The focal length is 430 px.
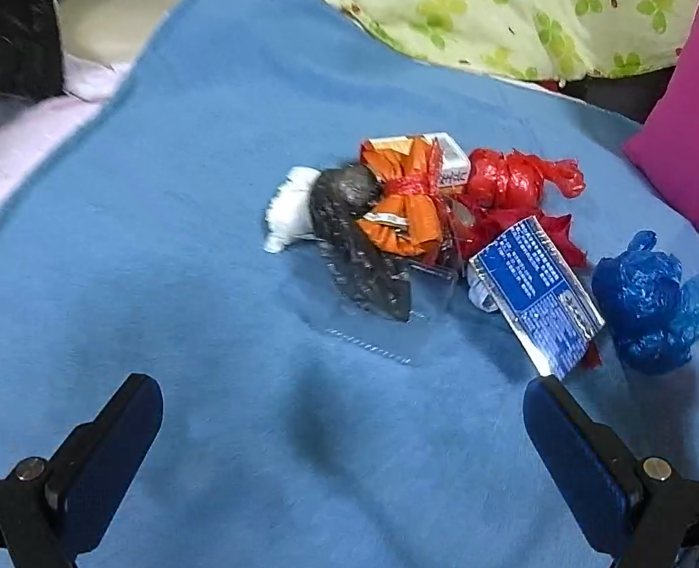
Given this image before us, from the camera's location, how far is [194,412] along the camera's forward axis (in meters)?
0.22

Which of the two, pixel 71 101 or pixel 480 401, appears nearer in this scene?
pixel 480 401

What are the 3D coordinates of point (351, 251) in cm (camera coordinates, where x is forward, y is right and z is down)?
(23.9, 0.1, -1.8)

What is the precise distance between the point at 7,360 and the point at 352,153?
1.131 ft

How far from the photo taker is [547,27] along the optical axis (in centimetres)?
67.8

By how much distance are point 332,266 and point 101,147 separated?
29.9 centimetres

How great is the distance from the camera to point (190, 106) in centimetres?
42.9

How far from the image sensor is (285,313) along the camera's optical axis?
0.890 feet

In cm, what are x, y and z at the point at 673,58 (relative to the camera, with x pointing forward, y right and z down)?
(52.1, 59.8, -39.6)

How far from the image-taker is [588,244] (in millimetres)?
345

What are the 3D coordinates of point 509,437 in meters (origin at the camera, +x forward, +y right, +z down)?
(0.227, 0.094, 0.092)

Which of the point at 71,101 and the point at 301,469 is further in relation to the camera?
the point at 71,101

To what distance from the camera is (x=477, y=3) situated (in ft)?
2.21

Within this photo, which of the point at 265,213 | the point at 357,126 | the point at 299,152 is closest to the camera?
the point at 265,213

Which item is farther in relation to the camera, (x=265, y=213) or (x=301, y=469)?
(x=265, y=213)

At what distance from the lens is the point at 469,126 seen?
460 mm

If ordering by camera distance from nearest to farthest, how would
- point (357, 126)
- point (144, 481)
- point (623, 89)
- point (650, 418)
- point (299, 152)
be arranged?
point (144, 481)
point (650, 418)
point (299, 152)
point (357, 126)
point (623, 89)

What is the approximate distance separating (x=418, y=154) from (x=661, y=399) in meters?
0.26

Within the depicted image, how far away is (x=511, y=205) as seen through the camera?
0.34 m

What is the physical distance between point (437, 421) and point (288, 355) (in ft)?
0.32

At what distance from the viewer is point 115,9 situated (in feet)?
1.74

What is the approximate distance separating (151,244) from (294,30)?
1.261ft

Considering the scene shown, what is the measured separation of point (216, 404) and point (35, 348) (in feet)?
0.44
